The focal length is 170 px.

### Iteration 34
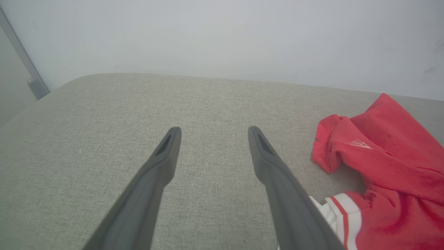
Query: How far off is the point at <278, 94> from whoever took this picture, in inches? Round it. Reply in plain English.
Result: Estimated at 14 inches.
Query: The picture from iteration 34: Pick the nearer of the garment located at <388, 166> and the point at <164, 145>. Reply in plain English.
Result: The point at <164, 145>.
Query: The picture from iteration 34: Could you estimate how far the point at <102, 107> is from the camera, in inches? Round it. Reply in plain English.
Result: 12 inches from the camera.

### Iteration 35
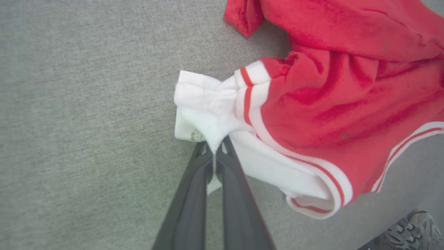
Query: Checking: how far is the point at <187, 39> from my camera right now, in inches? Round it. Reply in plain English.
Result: 5 inches or so.
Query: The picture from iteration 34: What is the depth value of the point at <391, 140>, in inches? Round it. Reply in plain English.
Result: Roughly 7 inches.

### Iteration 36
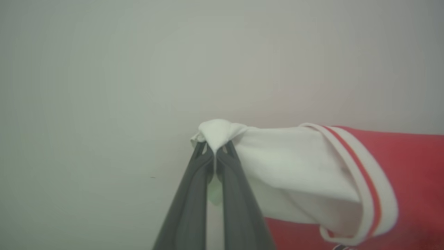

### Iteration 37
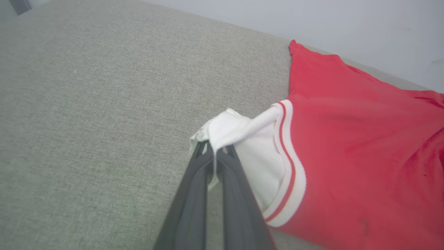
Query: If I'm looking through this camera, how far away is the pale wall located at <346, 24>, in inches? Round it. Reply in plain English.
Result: 20 inches.
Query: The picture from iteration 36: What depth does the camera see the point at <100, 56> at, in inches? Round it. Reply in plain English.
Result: That's 9 inches.
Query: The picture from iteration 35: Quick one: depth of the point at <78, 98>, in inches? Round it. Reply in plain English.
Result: Roughly 4 inches from the viewpoint.
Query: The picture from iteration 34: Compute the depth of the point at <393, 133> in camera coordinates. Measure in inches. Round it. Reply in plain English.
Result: I'd say 7 inches.
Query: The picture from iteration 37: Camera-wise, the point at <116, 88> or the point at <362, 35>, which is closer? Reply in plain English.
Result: Looks like the point at <116, 88>.
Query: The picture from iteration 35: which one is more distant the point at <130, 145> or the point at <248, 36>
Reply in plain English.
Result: The point at <248, 36> is the more distant one.
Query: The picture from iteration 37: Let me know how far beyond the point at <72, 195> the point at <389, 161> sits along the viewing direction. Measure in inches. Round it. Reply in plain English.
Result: 3 inches behind.
